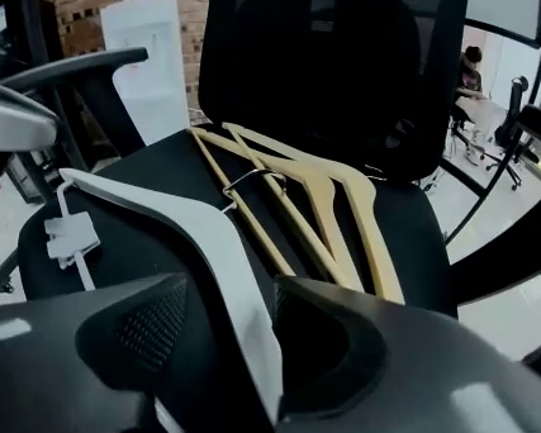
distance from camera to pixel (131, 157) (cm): 24
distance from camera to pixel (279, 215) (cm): 21
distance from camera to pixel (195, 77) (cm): 86
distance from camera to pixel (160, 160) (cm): 25
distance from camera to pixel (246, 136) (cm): 31
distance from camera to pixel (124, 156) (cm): 26
